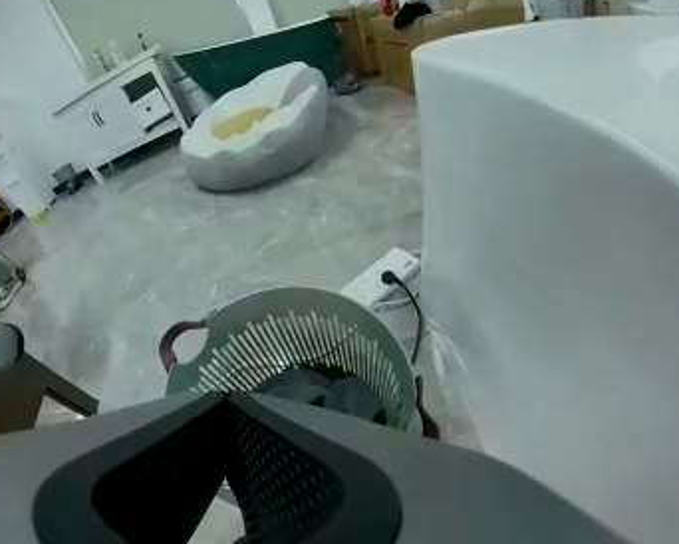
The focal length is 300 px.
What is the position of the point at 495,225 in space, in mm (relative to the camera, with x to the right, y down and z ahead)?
(189, -52, 366)

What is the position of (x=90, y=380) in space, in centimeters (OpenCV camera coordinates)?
(-75.4, 37.6, 70.8)

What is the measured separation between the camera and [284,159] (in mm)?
1215

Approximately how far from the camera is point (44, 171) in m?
1.88

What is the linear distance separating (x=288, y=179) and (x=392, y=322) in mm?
829

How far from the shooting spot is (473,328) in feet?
1.68

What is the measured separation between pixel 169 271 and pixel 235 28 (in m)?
2.33

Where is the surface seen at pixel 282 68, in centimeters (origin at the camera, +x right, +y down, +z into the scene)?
(-25.7, -116.9, 149.8)

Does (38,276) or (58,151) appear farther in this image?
(58,151)

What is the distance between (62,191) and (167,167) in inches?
63.99

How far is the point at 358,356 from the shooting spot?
21.50 inches

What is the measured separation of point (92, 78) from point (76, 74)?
6.09 inches

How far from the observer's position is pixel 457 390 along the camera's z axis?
0.63 m

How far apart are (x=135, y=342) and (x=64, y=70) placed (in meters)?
2.67

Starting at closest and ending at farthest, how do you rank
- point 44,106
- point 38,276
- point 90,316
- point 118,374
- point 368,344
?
1. point 368,344
2. point 118,374
3. point 90,316
4. point 38,276
5. point 44,106

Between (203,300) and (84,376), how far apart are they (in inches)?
19.20

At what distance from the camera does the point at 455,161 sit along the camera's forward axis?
0.40m

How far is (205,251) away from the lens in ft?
3.46

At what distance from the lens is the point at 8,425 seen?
0.35 metres

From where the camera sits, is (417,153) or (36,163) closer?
(417,153)

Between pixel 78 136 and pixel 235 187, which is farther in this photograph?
pixel 78 136

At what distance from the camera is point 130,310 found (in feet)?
2.93

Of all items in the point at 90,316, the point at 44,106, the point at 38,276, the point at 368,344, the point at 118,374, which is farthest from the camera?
the point at 44,106
